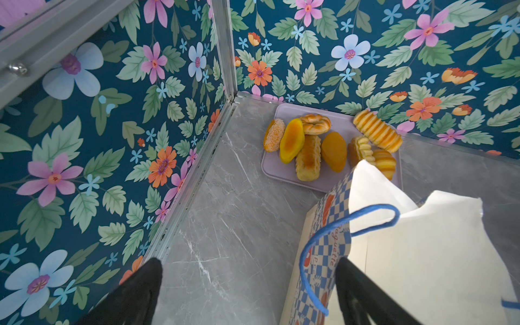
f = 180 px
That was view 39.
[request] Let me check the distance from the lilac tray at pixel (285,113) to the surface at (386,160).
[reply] roughly 32.5 cm
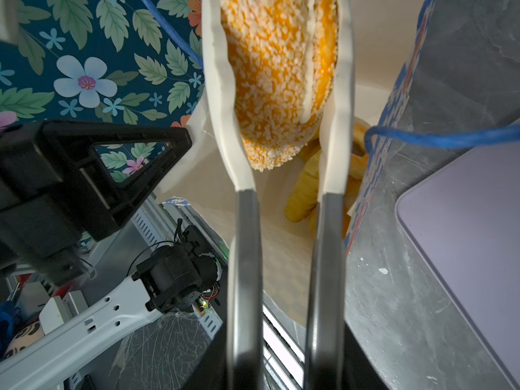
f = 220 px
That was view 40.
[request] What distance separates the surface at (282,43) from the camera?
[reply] The depth is 8.1 cm.
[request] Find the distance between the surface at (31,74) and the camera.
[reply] It's 37.5 cm away.
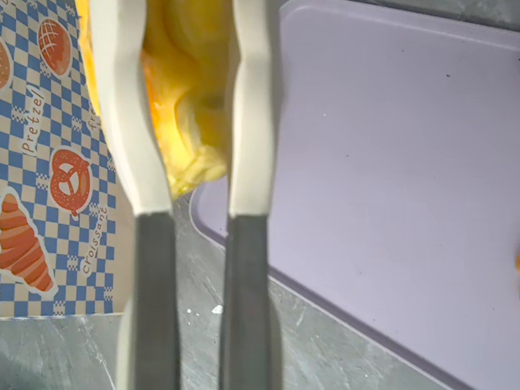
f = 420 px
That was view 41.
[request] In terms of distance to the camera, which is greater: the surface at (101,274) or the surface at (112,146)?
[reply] The surface at (101,274), it's more distant.
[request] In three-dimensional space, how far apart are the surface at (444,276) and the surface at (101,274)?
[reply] Around 29.3 cm.
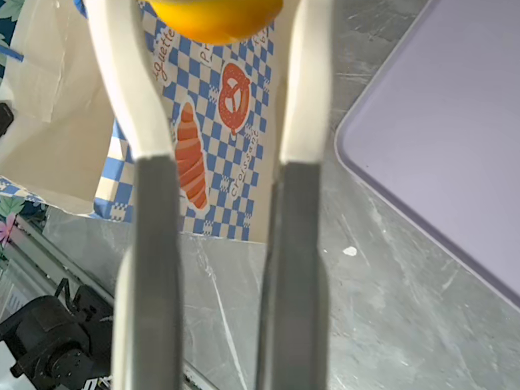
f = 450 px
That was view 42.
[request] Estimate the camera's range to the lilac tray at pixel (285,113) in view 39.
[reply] 63.5 cm, roughly.
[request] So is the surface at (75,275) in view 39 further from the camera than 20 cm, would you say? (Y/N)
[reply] Y
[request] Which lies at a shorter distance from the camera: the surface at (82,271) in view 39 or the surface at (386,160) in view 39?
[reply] The surface at (82,271) in view 39 is closer.
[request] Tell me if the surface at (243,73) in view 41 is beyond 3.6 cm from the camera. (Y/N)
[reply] Y
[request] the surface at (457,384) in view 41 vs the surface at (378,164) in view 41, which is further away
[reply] It would be the surface at (378,164) in view 41.
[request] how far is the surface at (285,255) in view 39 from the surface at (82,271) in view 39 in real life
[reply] I'd say 40.5 cm.
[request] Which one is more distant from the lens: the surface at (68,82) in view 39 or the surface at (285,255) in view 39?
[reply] The surface at (285,255) in view 39 is further away.
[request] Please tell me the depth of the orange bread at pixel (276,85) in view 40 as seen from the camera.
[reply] Depth: 8.9 cm.
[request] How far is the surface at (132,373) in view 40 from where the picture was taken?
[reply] About 52.0 cm.
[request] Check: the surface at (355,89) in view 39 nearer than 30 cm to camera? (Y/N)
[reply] N
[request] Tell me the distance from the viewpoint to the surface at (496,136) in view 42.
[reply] It's about 41.3 cm away.
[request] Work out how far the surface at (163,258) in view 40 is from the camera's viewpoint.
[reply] The surface at (163,258) in view 40 sits about 35.7 cm away.
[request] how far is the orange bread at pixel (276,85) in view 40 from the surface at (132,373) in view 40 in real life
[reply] Close to 65.6 cm.
